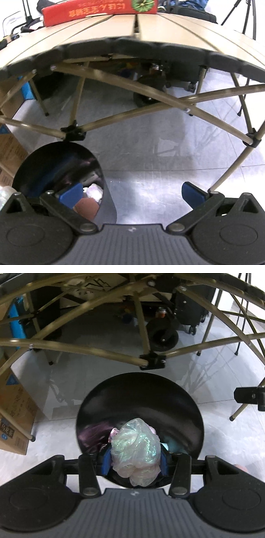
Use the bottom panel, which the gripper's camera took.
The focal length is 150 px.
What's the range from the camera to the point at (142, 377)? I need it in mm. 302 millimeters.
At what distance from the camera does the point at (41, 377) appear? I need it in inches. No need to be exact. 26 inches.
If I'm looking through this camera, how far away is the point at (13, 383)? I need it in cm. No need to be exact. 39 centimeters.
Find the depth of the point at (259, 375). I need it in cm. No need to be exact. 76 centimeters.
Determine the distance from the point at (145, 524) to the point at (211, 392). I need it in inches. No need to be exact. 28 inches.
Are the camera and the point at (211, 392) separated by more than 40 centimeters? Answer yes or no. Yes.
